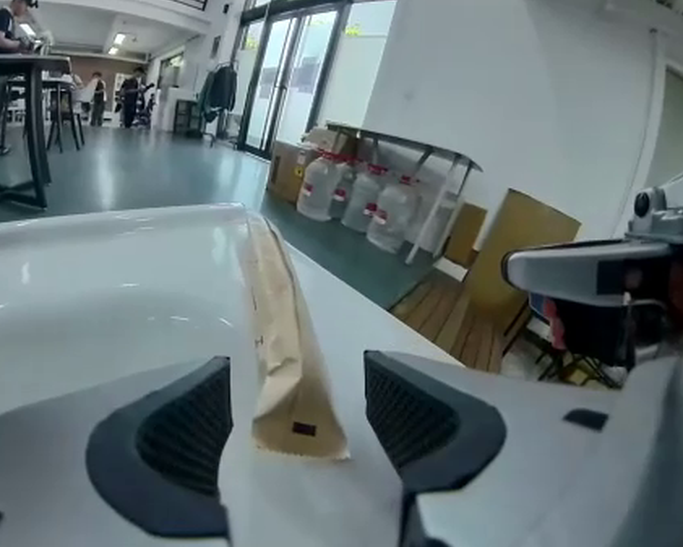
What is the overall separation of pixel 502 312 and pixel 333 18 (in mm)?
3721

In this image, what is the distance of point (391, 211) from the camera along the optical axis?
1.64 m

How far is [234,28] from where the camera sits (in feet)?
9.22

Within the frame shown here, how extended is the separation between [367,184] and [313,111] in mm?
1764

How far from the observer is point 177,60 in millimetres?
3423

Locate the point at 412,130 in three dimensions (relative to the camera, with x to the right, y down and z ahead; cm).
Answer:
(66.5, -121.2, 191.2)

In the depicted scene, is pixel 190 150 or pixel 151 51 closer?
pixel 190 150

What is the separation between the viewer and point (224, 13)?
2.62 meters

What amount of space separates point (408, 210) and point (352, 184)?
18.66 inches

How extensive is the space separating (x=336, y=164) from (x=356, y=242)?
0.62 metres

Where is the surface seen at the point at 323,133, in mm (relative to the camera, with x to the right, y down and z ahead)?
(-132, -1297, 2048)

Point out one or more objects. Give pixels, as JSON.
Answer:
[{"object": "package", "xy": [281, 338]}]

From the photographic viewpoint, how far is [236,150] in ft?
11.58

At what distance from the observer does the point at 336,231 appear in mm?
1752

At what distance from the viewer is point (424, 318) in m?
1.30

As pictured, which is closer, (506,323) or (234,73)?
(506,323)

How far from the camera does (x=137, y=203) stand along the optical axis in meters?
1.08

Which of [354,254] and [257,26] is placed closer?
[354,254]
